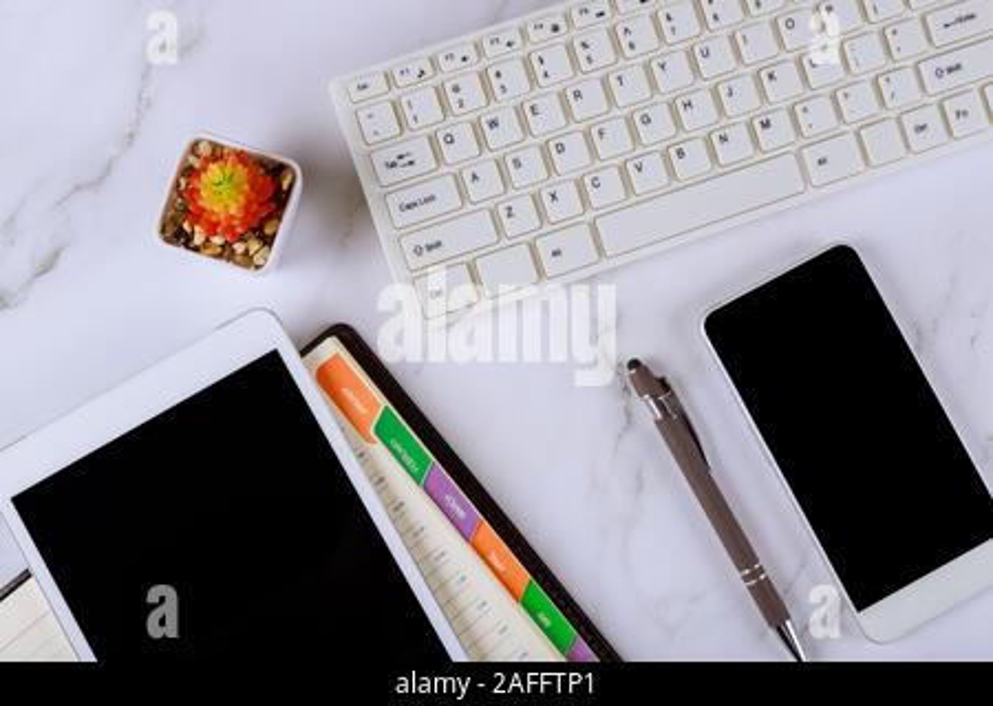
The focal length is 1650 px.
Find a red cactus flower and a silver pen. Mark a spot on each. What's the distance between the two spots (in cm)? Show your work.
Red cactus flower: at (228, 195), depth ≈ 64.4 cm
Silver pen: at (713, 499), depth ≈ 69.2 cm
Gap in the image plane ≈ 23.1 cm
Depth gap = 69.2 - 64.4 = 4.8 cm
Straight-line distance = sqrt(gap in the image plane^2 + depth gap^2) = sqrt(23.1^2 + 4.8^2) = 23.6 cm
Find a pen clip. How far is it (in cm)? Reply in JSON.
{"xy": [680, 415], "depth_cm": 69.6}
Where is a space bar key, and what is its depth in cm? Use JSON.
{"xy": [700, 206], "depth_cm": 69.0}
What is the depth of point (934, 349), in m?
0.711
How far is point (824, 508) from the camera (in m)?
0.689
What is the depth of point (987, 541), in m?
0.691
